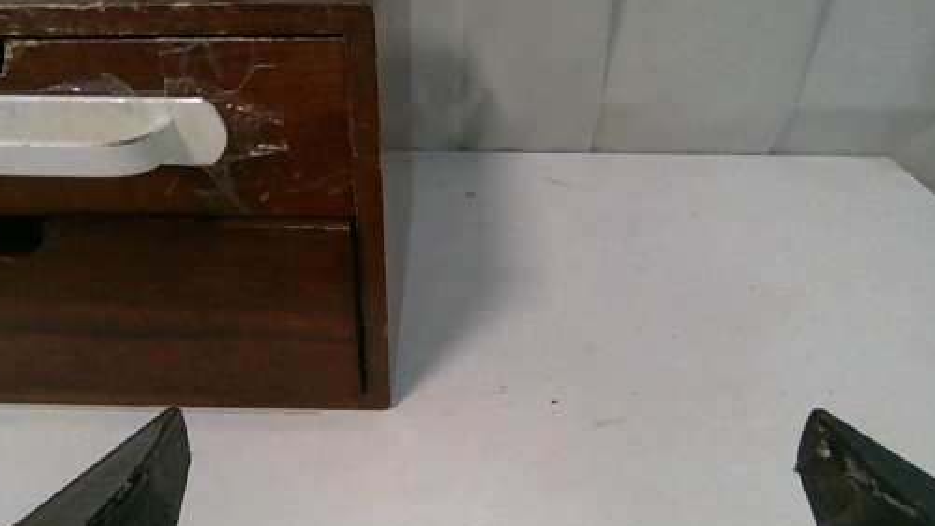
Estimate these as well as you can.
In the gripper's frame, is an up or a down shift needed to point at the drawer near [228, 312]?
down

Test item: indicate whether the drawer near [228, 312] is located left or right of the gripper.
left

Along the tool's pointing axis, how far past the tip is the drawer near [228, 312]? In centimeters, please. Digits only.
22.4

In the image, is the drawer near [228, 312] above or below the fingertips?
above

